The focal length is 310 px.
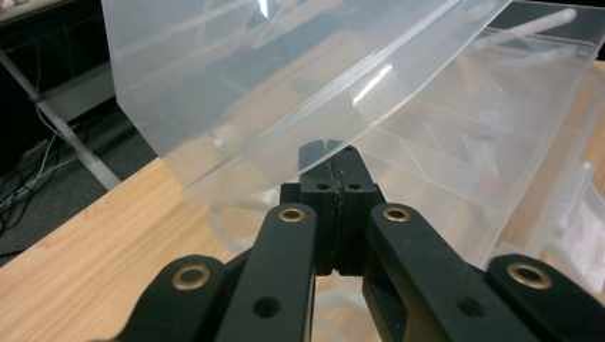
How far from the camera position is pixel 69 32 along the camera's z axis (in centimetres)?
147.4

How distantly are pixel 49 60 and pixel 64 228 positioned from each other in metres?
1.512

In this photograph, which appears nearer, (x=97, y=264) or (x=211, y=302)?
(x=211, y=302)

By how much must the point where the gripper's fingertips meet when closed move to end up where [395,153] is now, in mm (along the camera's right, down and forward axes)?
(99, -23, 252)

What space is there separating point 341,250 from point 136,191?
374 millimetres

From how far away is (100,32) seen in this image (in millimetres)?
1599

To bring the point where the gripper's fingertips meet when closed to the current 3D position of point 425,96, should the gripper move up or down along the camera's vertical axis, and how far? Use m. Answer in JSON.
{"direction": "up", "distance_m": 0.106}

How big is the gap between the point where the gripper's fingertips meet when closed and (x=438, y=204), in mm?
241

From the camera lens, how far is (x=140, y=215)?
0.361 meters

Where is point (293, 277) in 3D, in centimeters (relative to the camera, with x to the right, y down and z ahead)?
(-0.2, 2.0, 5.8)

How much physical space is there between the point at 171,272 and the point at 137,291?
285mm

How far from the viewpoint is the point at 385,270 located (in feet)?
0.231

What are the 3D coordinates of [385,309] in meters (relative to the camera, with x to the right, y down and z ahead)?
(0.020, 0.033, 0.074)

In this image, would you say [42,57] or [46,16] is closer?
[46,16]

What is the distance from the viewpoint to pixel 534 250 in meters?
0.268

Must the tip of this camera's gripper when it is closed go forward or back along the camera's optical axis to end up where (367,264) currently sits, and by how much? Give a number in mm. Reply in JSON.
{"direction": "back", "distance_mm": 26}

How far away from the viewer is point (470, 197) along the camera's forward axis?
315 mm

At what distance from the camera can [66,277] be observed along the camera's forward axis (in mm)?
316

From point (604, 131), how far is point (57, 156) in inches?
80.07

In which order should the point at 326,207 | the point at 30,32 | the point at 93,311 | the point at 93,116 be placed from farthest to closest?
the point at 93,116
the point at 30,32
the point at 93,311
the point at 326,207

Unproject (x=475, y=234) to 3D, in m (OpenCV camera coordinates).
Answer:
(0.161, 0.059, 0.287)

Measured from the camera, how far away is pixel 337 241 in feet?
0.300

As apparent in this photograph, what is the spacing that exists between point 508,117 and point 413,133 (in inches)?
4.85

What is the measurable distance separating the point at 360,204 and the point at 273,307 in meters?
0.043

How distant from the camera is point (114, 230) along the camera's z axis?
35.2 cm

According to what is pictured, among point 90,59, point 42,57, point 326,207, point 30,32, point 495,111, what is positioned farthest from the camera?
point 90,59

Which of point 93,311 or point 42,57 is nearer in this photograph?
point 93,311
